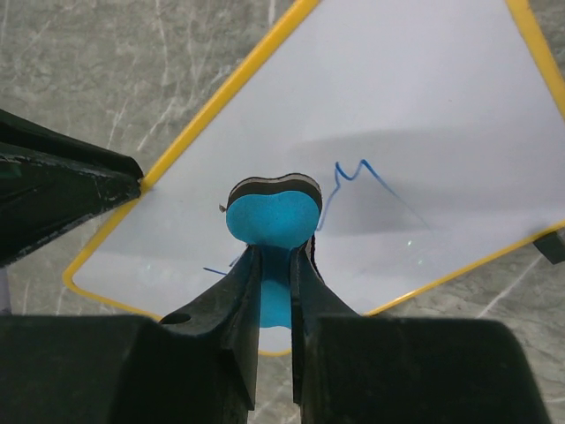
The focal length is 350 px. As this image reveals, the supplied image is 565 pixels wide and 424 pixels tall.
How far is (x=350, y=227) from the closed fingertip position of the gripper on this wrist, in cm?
7.8

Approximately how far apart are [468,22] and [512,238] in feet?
0.504

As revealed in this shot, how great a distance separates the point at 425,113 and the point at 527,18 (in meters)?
0.049

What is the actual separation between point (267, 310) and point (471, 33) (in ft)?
0.449

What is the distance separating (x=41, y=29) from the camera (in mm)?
422

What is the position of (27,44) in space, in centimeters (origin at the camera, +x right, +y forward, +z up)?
(-33.5, 43.8, 21.1)

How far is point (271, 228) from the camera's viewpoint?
13.1cm

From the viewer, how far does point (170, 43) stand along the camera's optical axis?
344 mm

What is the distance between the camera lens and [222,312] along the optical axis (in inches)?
3.13

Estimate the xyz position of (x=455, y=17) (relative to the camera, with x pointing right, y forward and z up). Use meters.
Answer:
(0.062, 0.128, 0.072)

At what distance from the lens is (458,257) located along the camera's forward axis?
24.0 cm

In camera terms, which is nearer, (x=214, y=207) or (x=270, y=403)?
(x=214, y=207)

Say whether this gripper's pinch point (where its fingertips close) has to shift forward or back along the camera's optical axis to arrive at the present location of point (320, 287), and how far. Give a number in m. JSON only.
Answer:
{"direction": "back", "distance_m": 0.052}

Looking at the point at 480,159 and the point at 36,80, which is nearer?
the point at 480,159

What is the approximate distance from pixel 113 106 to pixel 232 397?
0.408 meters

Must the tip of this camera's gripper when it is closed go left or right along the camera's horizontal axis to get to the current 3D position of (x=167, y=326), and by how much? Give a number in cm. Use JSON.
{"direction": "left", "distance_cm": 2.0}

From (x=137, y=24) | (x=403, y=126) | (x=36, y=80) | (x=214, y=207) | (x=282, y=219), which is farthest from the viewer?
(x=36, y=80)

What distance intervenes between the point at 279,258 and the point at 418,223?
11.4 centimetres

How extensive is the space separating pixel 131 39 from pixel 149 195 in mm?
265

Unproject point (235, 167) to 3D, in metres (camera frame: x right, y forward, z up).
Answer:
(-0.028, 0.176, 0.022)

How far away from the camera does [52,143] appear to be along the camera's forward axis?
0.541 ft

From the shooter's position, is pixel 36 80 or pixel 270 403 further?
pixel 36 80

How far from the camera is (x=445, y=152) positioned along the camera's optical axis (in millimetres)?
174

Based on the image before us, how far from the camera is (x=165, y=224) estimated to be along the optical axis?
0.205 metres

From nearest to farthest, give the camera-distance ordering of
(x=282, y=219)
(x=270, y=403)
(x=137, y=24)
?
(x=282, y=219) < (x=137, y=24) < (x=270, y=403)

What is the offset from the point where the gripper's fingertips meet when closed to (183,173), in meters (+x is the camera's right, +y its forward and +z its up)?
(-0.049, 0.028, 0.037)

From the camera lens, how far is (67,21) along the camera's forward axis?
0.400m
